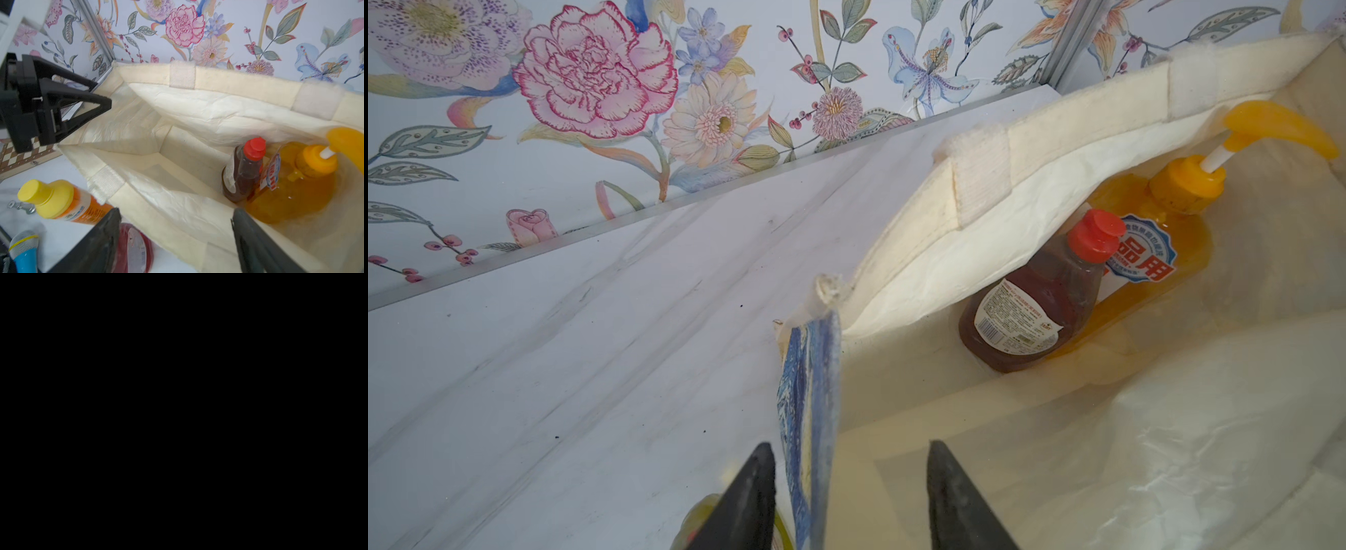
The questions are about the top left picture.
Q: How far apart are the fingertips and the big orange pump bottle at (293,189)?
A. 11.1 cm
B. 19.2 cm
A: B
